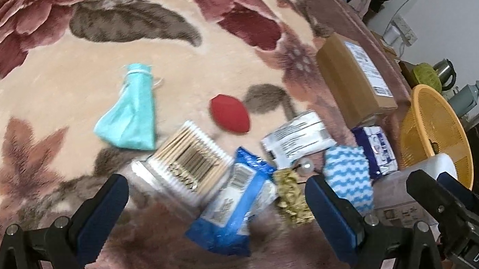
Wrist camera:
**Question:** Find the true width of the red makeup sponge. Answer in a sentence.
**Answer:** The real-world width of the red makeup sponge is close to 5.1 centimetres.

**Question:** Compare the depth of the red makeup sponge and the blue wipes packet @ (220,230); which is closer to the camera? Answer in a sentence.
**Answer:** Comparing how far the red makeup sponge and the blue wipes packet @ (220,230) are from the camera, the nearer is the blue wipes packet.

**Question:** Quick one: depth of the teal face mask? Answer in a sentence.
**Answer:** The camera is separated from the teal face mask by 19.9 centimetres.

